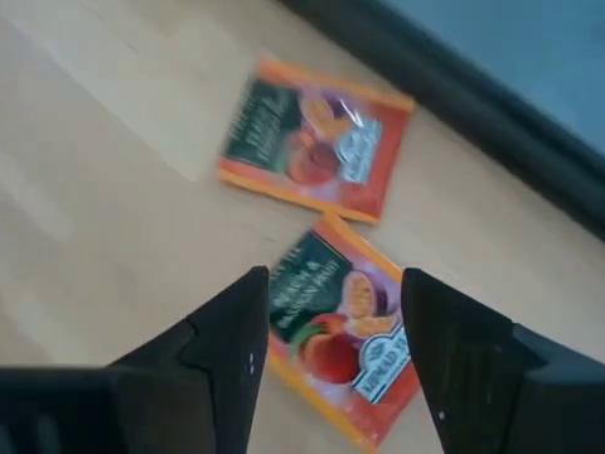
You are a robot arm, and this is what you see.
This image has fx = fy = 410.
Would the hand remain short of the orange peach-and-passion-fruit tea sachet located at (318, 128) following a 2 in forward move along its axis? Return a boolean.
True

hand lined up w/ the orange peach-and-passion-fruit tea sachet located at (318, 128) to within 0.63 in? Return a boolean.
False

